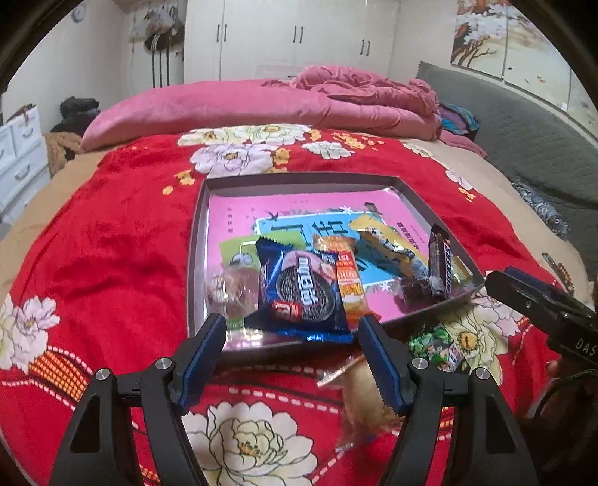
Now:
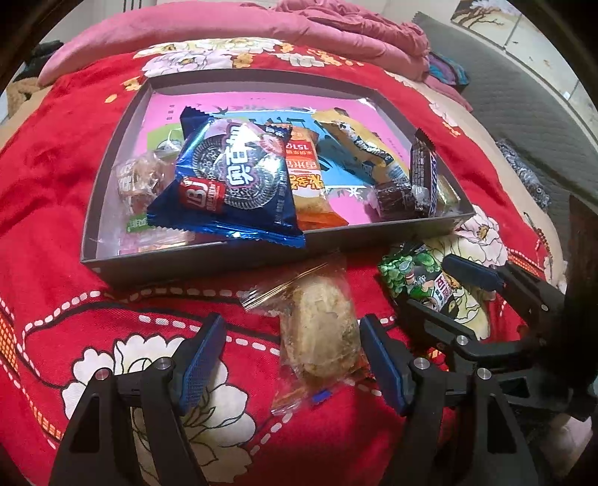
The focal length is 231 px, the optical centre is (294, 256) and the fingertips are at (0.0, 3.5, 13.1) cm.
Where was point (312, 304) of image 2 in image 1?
[361, 379]
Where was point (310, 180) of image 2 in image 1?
[353, 288]
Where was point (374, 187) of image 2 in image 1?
[400, 281]
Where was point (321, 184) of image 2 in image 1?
[361, 290]
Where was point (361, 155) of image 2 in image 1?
[390, 254]
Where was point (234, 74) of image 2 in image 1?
[279, 178]
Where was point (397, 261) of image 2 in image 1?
[420, 338]
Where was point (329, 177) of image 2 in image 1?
[366, 276]
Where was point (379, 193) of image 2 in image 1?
[404, 288]
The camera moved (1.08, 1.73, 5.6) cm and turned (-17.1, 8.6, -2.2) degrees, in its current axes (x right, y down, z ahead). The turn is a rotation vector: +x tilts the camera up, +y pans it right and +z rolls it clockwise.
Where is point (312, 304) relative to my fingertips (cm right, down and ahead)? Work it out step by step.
Match in image 1: (361, 379)
Lens distortion: too large to triangulate
Depth by eye ≈ 10.8 cm
Right of the camera = (x - centre x) · depth / focal length = (312 - 294) · 10.8 / 231 = 0.8 cm
Down from the camera = (y - centre y) · depth / focal length = (304 - 256) · 10.8 / 231 = 2.2 cm
Offset = (right, down, depth) - fingertips = (0.8, 2.2, 10.8) - (0.0, 3.5, 13.1) = (0.8, -1.3, -2.3) cm
Between the fingers? maybe
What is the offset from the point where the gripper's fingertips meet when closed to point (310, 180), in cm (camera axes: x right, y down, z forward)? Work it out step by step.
Match in image 1: (353, 288)
Lens distortion: too large to triangulate
Depth by eye ≈ 13.4 cm
Right of the camera ≈ 1.0 cm
Down from the camera ≈ -4.6 cm
Offset = (right, down, depth) - fingertips = (1.0, -4.6, 13.4) - (0.0, 3.5, 13.1) = (1.0, -8.1, 0.3) cm
Between the fingers? no
